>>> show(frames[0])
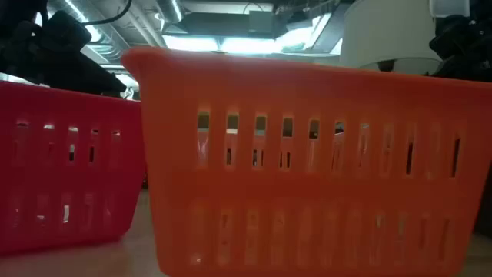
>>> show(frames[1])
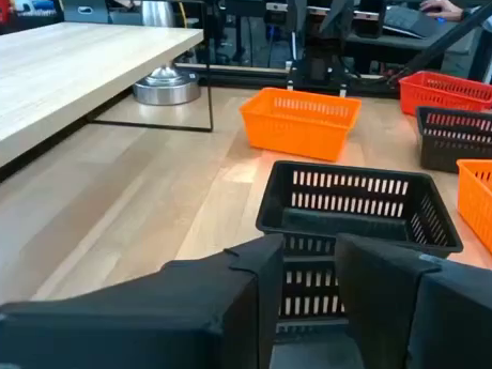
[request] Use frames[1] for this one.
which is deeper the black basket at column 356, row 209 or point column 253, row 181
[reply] Point column 253, row 181.
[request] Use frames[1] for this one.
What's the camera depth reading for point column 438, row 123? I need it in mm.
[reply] Roughly 545 mm.
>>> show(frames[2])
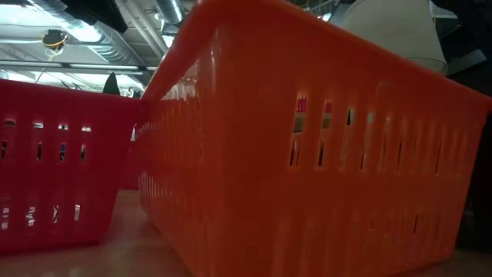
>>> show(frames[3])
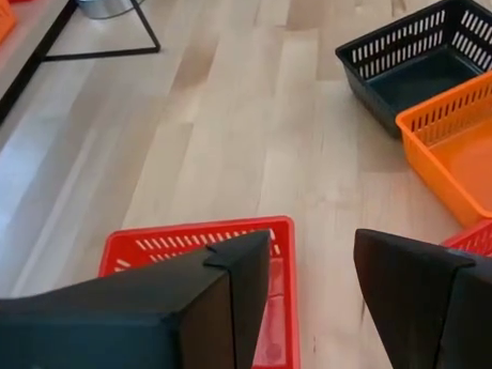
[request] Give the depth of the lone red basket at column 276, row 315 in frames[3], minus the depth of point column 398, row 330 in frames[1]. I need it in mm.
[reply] 217 mm.
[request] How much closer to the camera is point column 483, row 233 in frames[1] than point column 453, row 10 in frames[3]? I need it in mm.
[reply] 61 mm.
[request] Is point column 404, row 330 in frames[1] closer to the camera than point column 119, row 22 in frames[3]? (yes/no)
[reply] Yes.
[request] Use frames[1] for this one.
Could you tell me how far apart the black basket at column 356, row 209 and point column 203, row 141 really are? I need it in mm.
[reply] Roughly 292 mm.
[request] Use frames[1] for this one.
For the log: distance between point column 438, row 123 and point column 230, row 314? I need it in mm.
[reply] Roughly 605 mm.
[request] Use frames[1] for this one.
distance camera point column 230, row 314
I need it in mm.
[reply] Roughly 46 mm.
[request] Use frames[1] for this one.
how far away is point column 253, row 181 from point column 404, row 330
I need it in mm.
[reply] Roughly 391 mm.
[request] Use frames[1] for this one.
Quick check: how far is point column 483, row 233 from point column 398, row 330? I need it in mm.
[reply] Roughly 344 mm.
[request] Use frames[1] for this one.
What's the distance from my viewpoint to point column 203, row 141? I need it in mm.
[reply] Roughly 573 mm.
